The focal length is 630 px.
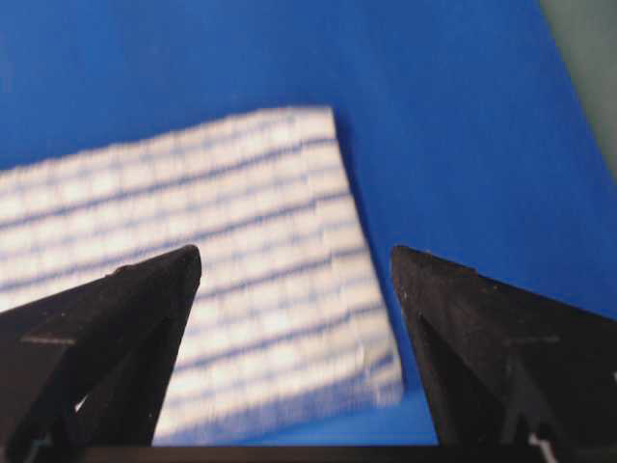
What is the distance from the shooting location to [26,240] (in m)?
0.263

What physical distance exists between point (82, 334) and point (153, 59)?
0.790 ft

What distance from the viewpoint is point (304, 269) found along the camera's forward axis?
0.889 ft

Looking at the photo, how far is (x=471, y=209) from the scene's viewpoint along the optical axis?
0.957 feet

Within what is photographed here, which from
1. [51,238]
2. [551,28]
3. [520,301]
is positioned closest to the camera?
[520,301]

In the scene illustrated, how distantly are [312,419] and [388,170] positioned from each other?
0.118 metres

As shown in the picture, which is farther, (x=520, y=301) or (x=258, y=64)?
(x=258, y=64)

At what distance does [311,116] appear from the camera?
11.41 inches

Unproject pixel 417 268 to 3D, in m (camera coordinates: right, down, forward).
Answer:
(0.025, 0.006, 0.136)

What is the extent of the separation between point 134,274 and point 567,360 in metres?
0.079

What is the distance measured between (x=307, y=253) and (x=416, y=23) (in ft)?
0.451

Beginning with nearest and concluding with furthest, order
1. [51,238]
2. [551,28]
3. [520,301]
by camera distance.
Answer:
[520,301], [51,238], [551,28]

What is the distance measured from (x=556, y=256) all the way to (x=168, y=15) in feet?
0.719

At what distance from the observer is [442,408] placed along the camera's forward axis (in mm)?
130

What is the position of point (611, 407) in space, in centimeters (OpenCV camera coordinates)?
(3.5, 1.9, 7.2)

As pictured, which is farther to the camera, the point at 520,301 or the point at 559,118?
the point at 559,118

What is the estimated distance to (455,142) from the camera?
0.301 meters

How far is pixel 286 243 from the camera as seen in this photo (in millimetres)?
273

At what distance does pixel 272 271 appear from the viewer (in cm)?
27.0

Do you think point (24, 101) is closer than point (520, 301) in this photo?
No

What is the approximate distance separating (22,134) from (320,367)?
170 millimetres

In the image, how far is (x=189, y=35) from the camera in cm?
30.8

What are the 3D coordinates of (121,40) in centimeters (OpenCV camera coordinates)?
(-8.8, -9.7, 30.3)
